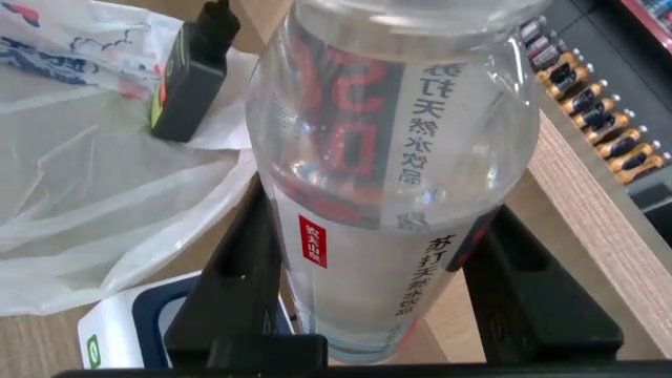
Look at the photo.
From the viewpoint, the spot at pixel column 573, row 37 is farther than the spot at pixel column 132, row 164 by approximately 1290 millimeters.
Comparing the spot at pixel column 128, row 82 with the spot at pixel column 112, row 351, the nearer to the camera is the spot at pixel column 112, row 351.
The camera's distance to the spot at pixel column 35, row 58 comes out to 288 millimeters.
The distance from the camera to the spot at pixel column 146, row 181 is 300 millimeters.
